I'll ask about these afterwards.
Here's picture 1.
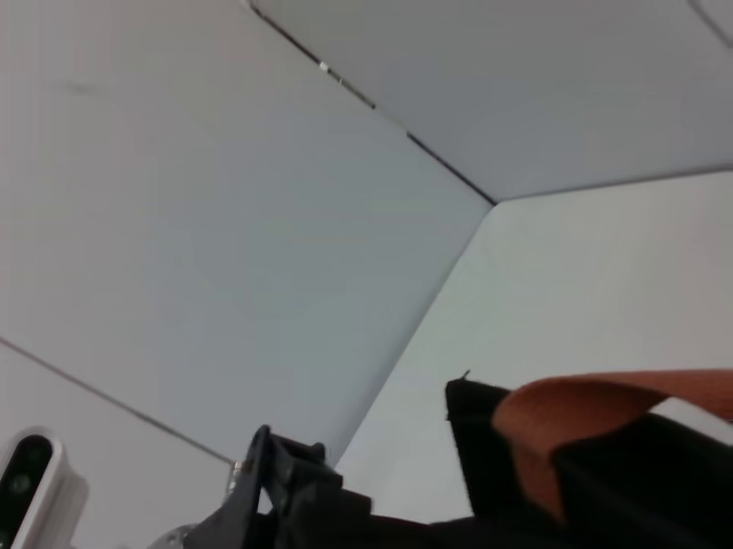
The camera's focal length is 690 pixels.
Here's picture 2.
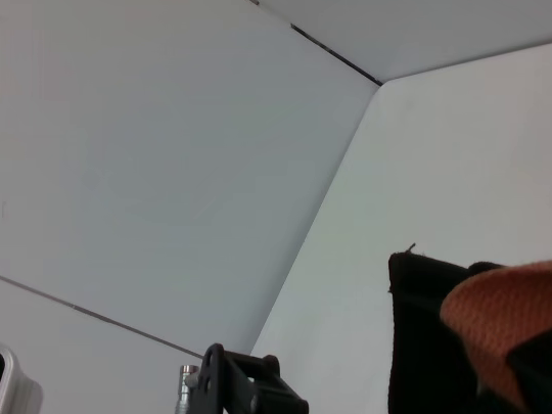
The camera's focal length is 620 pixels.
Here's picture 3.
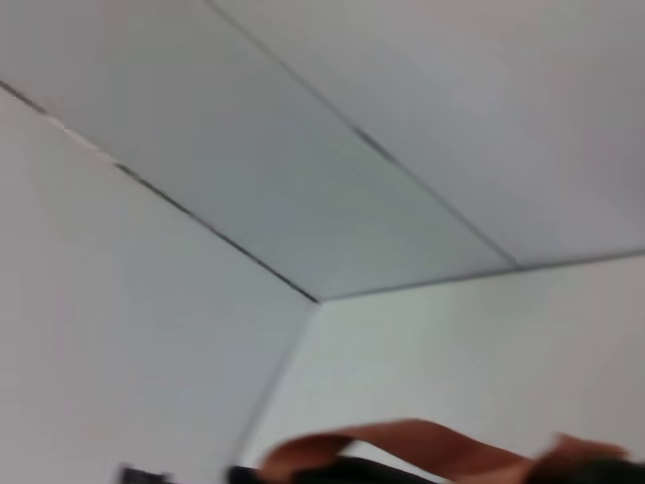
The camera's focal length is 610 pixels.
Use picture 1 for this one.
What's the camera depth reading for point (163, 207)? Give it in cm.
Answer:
~70.6 centimetres
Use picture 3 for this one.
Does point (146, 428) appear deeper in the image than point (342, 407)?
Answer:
yes
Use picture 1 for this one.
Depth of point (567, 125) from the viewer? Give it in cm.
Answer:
~59.8 centimetres
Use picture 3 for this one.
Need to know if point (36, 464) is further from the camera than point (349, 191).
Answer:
yes
